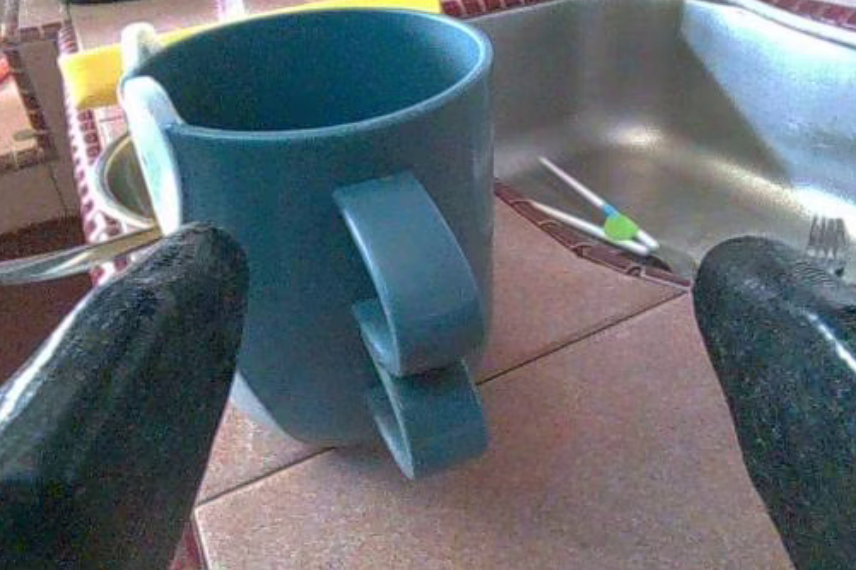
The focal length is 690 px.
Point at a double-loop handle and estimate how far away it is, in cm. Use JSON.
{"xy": [424, 270], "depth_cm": 11.2}
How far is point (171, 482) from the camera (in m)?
0.07
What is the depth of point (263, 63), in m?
0.19
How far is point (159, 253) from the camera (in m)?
0.08
